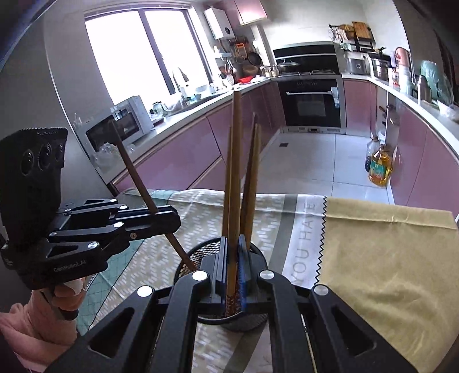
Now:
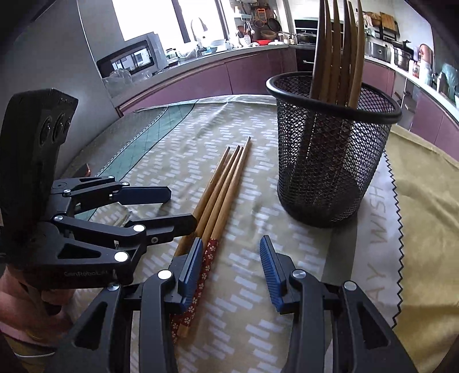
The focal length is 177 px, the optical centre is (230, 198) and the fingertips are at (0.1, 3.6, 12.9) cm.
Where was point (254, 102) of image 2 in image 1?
[212, 203]
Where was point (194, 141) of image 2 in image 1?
[165, 249]
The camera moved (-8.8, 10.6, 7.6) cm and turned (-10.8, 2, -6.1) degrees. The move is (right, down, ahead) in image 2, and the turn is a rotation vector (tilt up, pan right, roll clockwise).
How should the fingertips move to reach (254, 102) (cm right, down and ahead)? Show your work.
Same point in image 1: (212, 203)
Lens distortion: too large to triangulate
Estimated depth ≈ 27.4 cm
Right of the camera ≈ 4.1 cm
Down from the camera ≈ -16.8 cm
Offset = (right, down, depth) - fingertips = (4.1, -16.8, 27.4) - (0.1, 3.6, 12.9) = (4.0, -20.4, 14.5) cm
Would closing now pinch that exact spot? no
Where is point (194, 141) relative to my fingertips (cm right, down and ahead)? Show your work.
Same point in image 1: (165, 249)
Lens distortion: too large to triangulate
Estimated depth ≈ 24.4 cm
Right of the camera ≈ -5.4 cm
Down from the camera ≈ -8.4 cm
Offset = (right, down, depth) - fingertips = (-5.4, -8.4, 24.4) - (0.1, 3.6, 12.9) = (-5.5, -12.0, 11.5) cm
Would closing now pinch that exact spot? no
